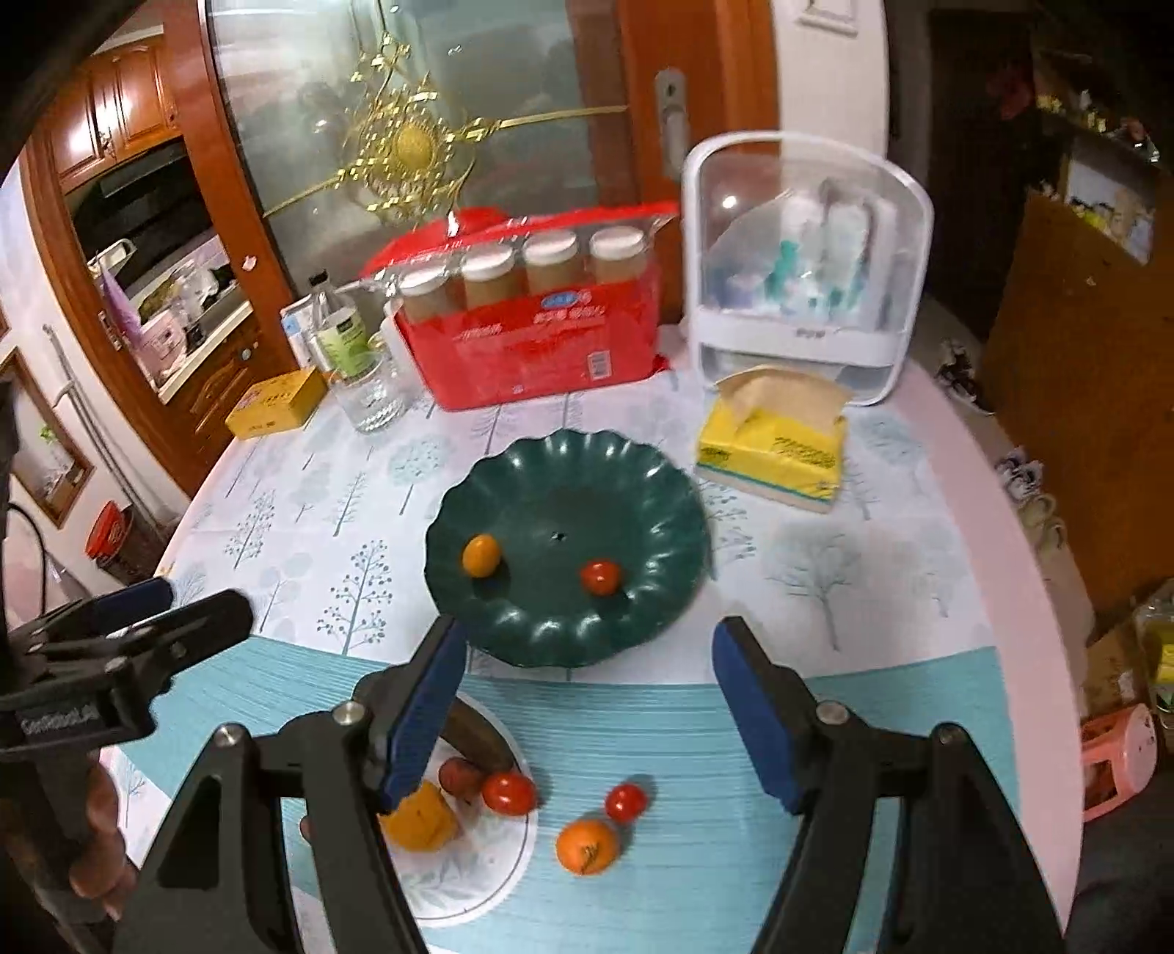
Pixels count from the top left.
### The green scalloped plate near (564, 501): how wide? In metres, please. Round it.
That'd be about 0.24 metres.

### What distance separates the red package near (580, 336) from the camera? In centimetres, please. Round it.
Close to 47 centimetres.

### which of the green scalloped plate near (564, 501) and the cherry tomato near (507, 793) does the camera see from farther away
The green scalloped plate, by depth.

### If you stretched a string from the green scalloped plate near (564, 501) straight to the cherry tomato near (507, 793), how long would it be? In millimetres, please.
Just about 260 millimetres.

